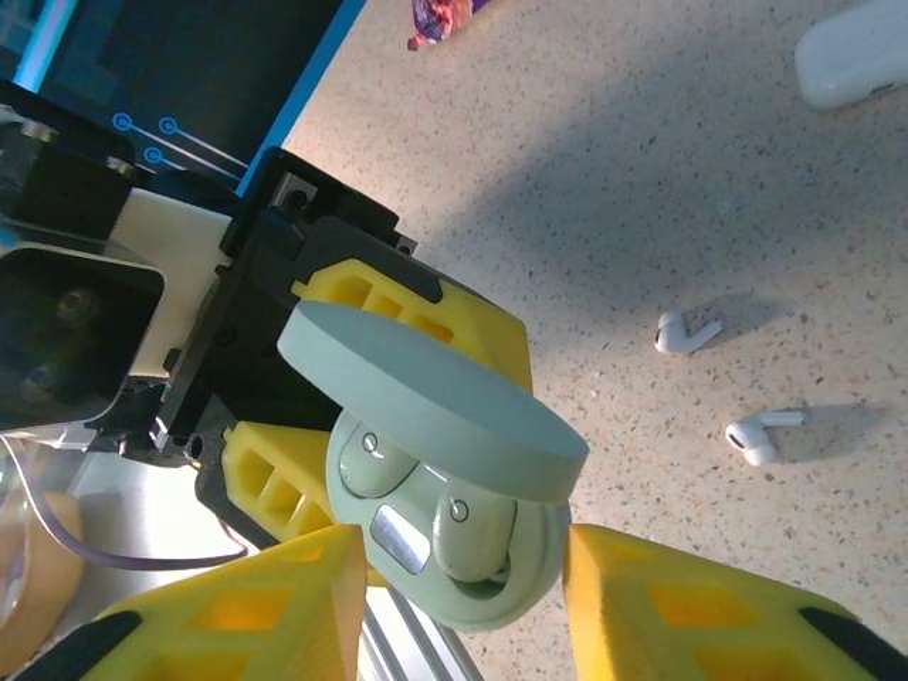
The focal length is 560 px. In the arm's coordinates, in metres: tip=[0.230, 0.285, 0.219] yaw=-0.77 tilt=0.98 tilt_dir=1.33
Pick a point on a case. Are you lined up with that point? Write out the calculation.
Case: at (490, 596)
Spot straight below the gripper: (492, 551)
Gap right in the picture ≈ -0.004 m
Gap up in the picture ≈ -0.008 m
Picture right, in the arm's axes = (cos(yaw), sin(yaw)) = (cos(-0.77), sin(-0.77)) = (0.718, -0.696)
Picture up, in the arm's axes = (-sin(yaw), cos(yaw)) = (0.696, 0.718)
Move = gap right × picture right + gap up × picture up = -0.004 × (0.718, -0.696) + (-0.008) × (0.696, 0.718) = (-0.008, -0.003) m
Target = tip + move = (0.230, 0.285) + (-0.008, -0.003) = (0.222, 0.282) m
Distance to move = √((-0.008)² + (-0.003)²) = 0.009 m
Lined up (within 0.02 m)? 0.009 < 0.02, so yes
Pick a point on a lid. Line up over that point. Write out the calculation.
Lid: at (426, 397)
Spot straight below the gripper: (492, 551)
Gap right in the picture ≈ 0.010 m (as if seen from straight overhead; perspective puts the point's pixel left of the landing spot)
Gap up in the picture ≈ 0.021 m
Picture right, in the arm's axes = (cos(yaw), sin(yaw)) = (cos(-0.77), sin(-0.77)) = (0.718, -0.696)
Picture up, in the arm's axes = (-sin(yaw), cos(yaw)) = (0.696, 0.718)
Move = gap right × picture right + gap up × picture up = 0.010 × (0.718, -0.696) + 0.021 × (0.696, 0.718) = (0.022, 0.008) m
Target = tip + move = (0.230, 0.285) + (0.022, 0.008) = (0.252, 0.293) m
Distance to move = √(0.022² + 0.008²) = 0.023 m
Lined up before the move (within 0.02 m)? 0.023 ≥ 0.02, so no
